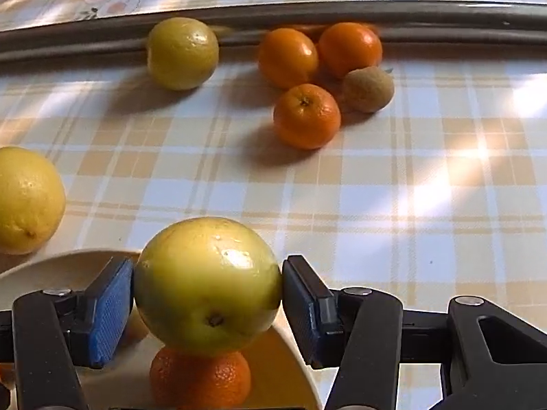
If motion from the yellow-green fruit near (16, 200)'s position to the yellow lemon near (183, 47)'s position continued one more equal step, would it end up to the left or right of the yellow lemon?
Right.
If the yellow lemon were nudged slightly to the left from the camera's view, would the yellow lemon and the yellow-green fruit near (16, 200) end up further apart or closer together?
Closer together.
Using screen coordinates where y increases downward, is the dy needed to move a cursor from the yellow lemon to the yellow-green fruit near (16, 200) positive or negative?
Positive.
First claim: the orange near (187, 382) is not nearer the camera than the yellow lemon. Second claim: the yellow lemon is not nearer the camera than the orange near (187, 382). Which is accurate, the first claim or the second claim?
The second claim.
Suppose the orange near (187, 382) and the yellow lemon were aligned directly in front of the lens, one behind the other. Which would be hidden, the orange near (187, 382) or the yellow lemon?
The yellow lemon.
